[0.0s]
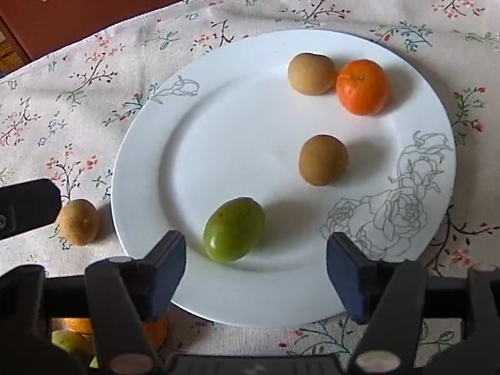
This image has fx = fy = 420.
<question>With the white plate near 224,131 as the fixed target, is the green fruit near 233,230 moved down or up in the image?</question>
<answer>up</answer>
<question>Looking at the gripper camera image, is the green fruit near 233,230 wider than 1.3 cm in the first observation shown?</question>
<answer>yes</answer>
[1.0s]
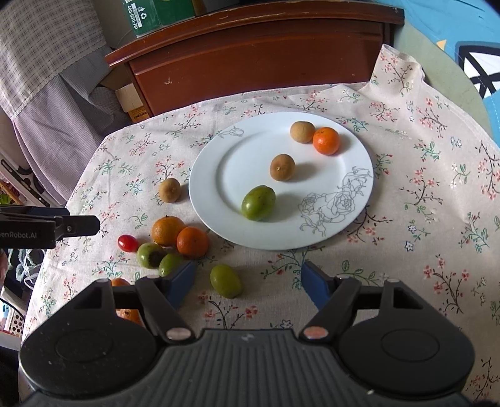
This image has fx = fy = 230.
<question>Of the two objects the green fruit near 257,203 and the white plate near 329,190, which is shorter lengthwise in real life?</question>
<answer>the green fruit</answer>
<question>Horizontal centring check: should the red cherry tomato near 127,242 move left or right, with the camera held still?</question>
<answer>right</answer>
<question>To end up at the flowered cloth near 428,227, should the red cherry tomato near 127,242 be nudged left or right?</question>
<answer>right</answer>
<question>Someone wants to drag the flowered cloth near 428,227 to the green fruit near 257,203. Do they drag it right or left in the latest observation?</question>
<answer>left</answer>
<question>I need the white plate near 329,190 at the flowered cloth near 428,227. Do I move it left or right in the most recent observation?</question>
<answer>right</answer>
